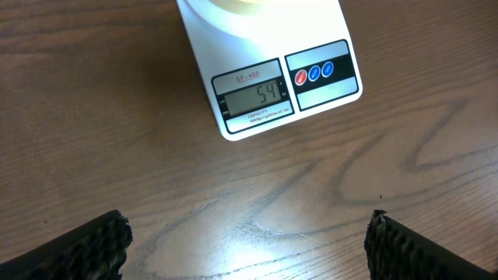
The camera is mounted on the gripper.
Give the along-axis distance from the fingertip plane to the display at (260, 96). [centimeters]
16.2 centimeters ahead.
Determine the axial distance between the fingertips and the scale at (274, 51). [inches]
Roughly 7.1 inches.
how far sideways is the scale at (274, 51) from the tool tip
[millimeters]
About 23 millimeters right, I think.
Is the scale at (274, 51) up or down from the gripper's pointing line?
You'd move up.
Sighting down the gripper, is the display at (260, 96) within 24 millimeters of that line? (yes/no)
yes
